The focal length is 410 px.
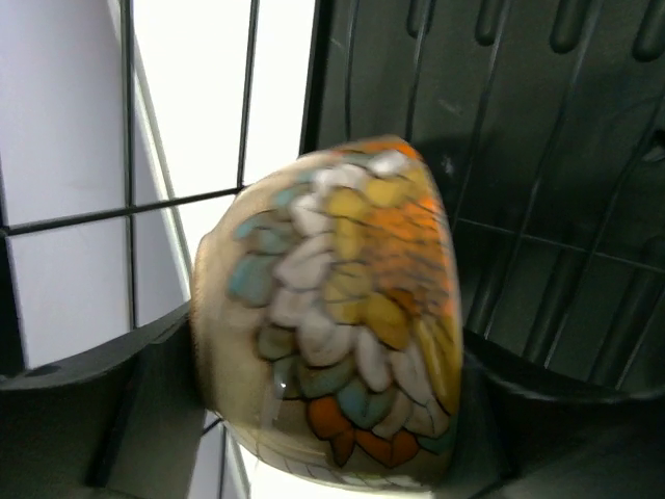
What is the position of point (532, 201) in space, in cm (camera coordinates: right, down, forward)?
(9.1, -2.3, 18.3)

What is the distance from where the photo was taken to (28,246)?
0.27 meters

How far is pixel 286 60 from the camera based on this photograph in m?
0.21

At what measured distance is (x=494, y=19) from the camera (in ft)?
0.56

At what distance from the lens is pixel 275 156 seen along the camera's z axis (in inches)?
8.93

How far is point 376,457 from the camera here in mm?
86

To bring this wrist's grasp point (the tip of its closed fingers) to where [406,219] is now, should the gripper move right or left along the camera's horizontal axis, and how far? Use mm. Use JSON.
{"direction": "right", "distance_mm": 23}

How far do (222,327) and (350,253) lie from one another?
0.111ft

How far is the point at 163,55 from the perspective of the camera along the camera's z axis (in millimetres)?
274

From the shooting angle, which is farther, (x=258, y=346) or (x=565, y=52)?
(x=565, y=52)

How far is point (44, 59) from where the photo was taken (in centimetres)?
28.4

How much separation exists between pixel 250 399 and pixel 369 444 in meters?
0.03

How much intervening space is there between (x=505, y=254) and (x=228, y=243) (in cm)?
14.4

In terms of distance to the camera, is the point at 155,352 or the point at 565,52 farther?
the point at 565,52

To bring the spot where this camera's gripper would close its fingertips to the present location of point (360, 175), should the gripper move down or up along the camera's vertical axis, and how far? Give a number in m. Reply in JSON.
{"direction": "up", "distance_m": 0.036}

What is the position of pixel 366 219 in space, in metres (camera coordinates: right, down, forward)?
(0.008, -0.007, 0.093)

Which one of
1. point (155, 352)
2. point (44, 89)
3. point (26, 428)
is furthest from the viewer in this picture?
point (44, 89)

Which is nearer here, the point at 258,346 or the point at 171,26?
the point at 258,346

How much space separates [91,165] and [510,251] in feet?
0.99

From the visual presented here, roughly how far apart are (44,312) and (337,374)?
27.9 cm

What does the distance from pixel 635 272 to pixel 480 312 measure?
0.07m

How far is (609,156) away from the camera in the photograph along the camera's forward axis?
6.57 inches

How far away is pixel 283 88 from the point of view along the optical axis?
8.47 inches

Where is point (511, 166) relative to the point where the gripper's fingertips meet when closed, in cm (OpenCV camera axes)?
(8.7, -5.6, 3.3)

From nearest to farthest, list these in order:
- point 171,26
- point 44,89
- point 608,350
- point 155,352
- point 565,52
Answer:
1. point 155,352
2. point 565,52
3. point 608,350
4. point 171,26
5. point 44,89

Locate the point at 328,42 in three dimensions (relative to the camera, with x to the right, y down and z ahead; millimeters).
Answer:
(-1, -101, 194)

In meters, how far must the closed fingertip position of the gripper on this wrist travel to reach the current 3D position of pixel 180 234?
0.23
